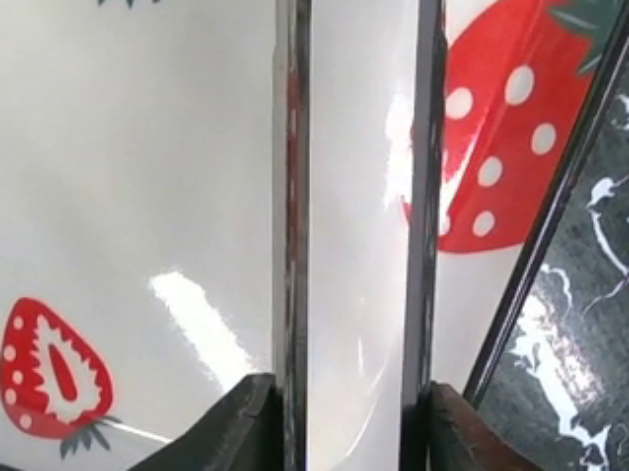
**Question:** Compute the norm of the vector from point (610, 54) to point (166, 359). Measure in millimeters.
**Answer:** It comes to 136 millimeters.

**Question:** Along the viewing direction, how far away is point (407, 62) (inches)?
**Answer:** About 7.5 inches from the camera.

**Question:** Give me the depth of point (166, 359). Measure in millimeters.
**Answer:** It's about 207 millimeters away.

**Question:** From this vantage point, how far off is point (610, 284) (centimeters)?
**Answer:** About 20.4 centimeters from the camera.

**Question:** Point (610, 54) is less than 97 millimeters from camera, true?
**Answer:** No.

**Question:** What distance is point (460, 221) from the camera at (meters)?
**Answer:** 0.197 meters or so.

